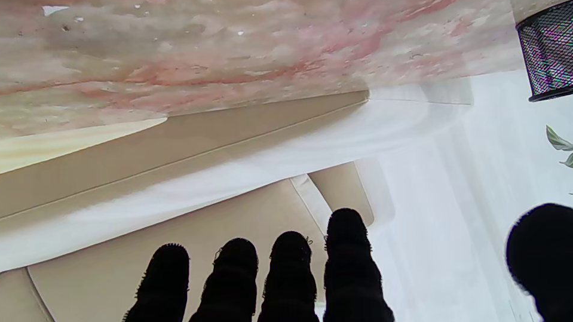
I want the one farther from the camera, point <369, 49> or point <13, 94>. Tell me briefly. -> That's point <369, 49>.
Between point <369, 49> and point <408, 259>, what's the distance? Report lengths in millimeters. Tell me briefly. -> Around 387 mm.
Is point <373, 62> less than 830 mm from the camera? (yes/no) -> Yes.
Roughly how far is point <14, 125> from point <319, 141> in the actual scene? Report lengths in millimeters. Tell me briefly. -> 432 mm
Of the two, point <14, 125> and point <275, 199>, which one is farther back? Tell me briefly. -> My answer is point <275, 199>.
